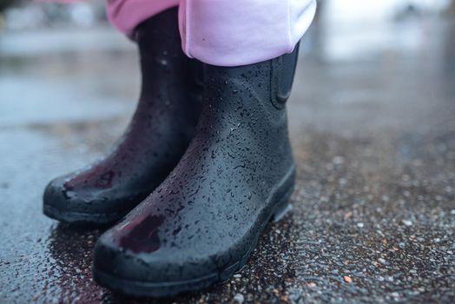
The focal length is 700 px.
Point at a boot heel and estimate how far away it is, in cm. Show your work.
Position in the image: (282, 207)
Opposite edges: (274, 221), (293, 187)
Span in pixels = √((293 - 274)² + (221 - 187)²) = 39 px
Actual span ≈ 4.6 cm
Distance = focal length · actual span / span in pixels = 700 · 4.6 / 39 = 82.6 cm
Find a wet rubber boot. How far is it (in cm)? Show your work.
Position in the image: (210, 190)
Opposite edges: (139, 294), (297, 51)
Span in pixels = √((297 - 139)² + (294 - 51)²) = 290 px
Actual span ≈ 28.5 cm
Distance = focal length · actual span / span in pixels = 700 · 28.5 / 290 = 68.8 cm
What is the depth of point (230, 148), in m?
0.70
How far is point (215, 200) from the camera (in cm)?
67.7
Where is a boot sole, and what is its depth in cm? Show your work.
Position in the image: (206, 280)
Opposite edges: (122, 293), (289, 206)
Span in pixels = √((289 - 122)² + (293 - 206)²) = 188 px
Actual span ≈ 17.2 cm
Distance = focal length · actual span / span in pixels = 700 · 17.2 / 188 = 64.0 cm
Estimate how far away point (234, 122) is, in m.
0.70
